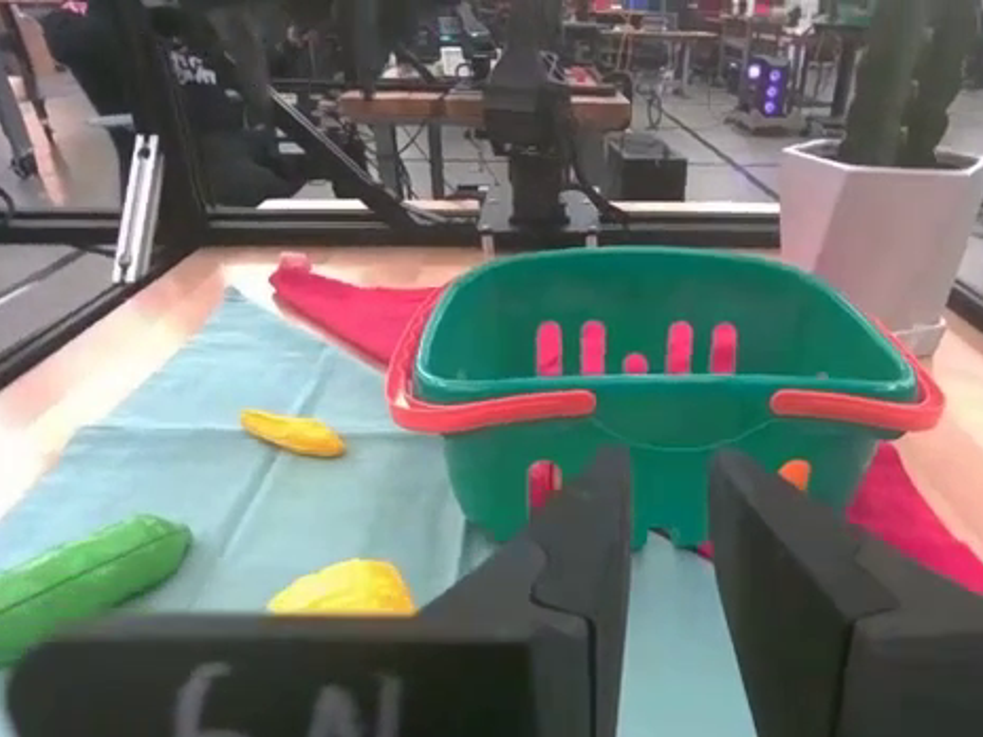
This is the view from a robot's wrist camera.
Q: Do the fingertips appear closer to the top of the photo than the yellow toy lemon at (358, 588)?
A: Yes.
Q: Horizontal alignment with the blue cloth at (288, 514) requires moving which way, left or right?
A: Left.
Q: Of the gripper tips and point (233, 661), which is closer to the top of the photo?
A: The gripper tips.
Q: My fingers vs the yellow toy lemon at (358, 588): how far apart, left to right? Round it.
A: Left by 10 cm.
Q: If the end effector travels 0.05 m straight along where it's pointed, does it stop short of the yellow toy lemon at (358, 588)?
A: Yes.
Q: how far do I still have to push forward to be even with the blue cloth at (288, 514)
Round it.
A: 20 cm.
